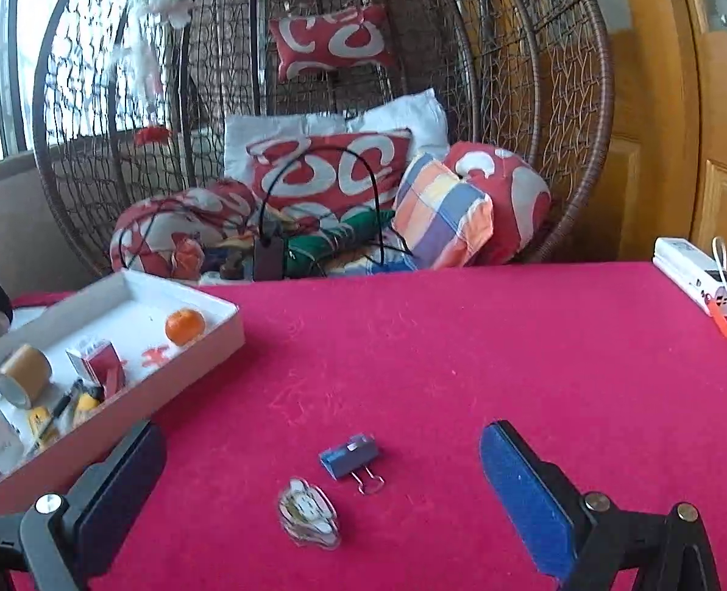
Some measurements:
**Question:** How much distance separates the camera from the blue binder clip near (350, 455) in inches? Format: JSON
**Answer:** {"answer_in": 8.2}

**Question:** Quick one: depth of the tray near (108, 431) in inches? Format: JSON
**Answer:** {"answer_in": 8.3}

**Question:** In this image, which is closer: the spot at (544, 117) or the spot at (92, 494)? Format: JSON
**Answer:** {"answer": "spot at (92, 494)"}

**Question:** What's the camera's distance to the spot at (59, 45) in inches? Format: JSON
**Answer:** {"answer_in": 16.1}

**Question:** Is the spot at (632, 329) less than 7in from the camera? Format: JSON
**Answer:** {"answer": false}

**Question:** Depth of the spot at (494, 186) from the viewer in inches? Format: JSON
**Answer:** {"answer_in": 16.9}

